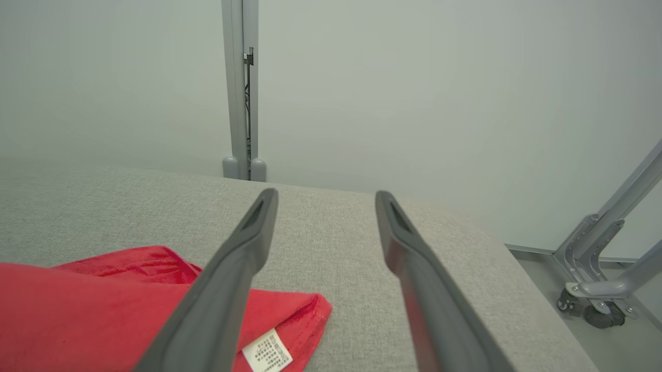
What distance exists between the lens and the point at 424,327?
0.201 ft

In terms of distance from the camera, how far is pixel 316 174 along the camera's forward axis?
2.262 ft

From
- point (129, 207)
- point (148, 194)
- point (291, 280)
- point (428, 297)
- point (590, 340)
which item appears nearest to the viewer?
point (428, 297)

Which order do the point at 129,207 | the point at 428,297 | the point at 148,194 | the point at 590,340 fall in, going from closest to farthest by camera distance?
the point at 428,297 → the point at 129,207 → the point at 148,194 → the point at 590,340

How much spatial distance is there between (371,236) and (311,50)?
1.369 ft

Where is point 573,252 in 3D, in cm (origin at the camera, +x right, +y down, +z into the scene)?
(78.7, 22.8, 78.7)

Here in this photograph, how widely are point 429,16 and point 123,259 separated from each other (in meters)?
0.612

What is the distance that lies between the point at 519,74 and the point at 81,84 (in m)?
0.978

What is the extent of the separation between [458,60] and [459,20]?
76mm

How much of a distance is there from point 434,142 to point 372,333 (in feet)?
1.745

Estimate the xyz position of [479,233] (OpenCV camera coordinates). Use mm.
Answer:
(214, 74, 361)

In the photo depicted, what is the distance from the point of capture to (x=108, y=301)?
0.518 feet

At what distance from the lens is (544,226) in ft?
2.526

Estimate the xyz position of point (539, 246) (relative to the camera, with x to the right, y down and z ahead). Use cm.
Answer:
(69.2, 21.1, 81.5)

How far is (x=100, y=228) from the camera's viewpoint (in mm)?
253

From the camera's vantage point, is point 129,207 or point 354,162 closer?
point 129,207

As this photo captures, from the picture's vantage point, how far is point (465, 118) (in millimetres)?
599

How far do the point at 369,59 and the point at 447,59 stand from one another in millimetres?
168

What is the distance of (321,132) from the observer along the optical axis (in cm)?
62.6

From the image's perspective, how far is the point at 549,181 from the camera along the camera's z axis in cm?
68.4

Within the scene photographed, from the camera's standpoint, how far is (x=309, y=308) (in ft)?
0.668

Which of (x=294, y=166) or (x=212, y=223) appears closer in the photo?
(x=212, y=223)

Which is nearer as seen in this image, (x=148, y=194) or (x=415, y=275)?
(x=415, y=275)
